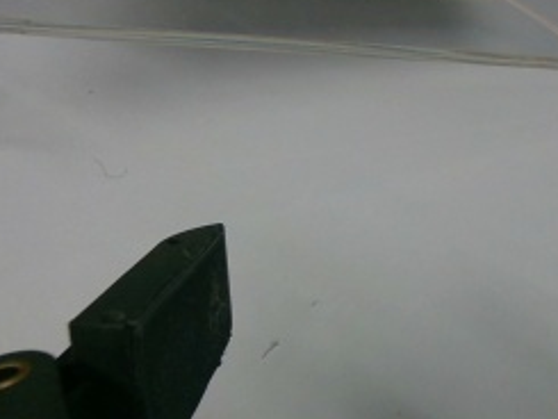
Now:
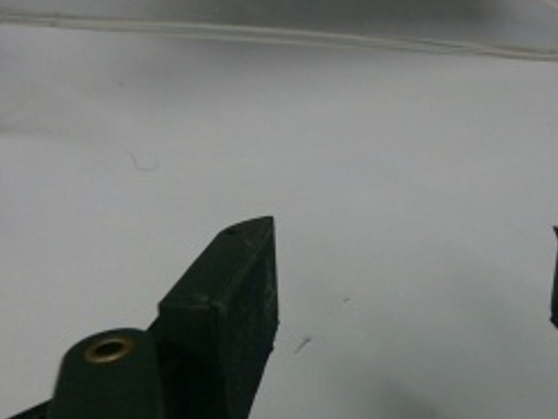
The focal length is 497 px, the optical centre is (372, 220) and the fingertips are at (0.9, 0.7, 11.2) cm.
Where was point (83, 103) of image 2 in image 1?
[51, 111]
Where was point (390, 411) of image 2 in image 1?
out of view
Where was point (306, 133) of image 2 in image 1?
[277, 138]
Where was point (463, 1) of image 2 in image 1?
[432, 8]
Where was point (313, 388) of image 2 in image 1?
[279, 393]
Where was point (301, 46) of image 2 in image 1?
[274, 54]
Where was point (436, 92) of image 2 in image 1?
[409, 98]
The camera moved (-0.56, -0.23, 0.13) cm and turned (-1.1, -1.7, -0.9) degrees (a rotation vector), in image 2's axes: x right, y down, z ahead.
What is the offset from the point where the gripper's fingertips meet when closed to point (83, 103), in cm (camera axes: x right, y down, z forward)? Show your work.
In image 1: (51, 111)
Lens distortion: small
With the camera's turn undone = (51, 111) rotated by (1.1, 1.7, 0.9) degrees = (72, 98)
Shift in x = 72 − 83 = -11 px
Pixels from centre = 72 − 372 = -300 px
Depth = (focal length × move right − pixels from centre × move ahead) ÷ shift = (497 × (-0.56) − (-300) × 0.13) ÷ (-11) = (-278.32 − (-39)) ÷ (-11) = -239.32 ÷ (-11) = 21.8 cm
Right of the camera ≈ -12.9 cm
Down from the camera ≈ -5.1 cm
From the fingertips = (right, down, depth) − fingertips = (-12.9, -5.1, 21.8) − (0.9, 0.7, 11.2) = (-13.8, -5.8, 10.6) cm
Between the fingers? no
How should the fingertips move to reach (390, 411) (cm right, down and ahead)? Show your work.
In image 1: out of view, so can't triangulate
Depth ≈ 13.5 cm
Right of the camera = (x − centre x) × depth ÷ focal length = (390 − 372) × 13.5 ÷ 497 = 0.5 cm
Down from the camera = (y − centre y) × depth ÷ focal length = (411 − 220) × 13.5 ÷ 497 = 5.2 cm
From the fingertips = (right, down, depth) − fingertips = (0.5, 5.2, 13.5) − (0.9, 0.7, 11.2) = (-0.4, 4.5, 2.3) cm
Between the fingers? no
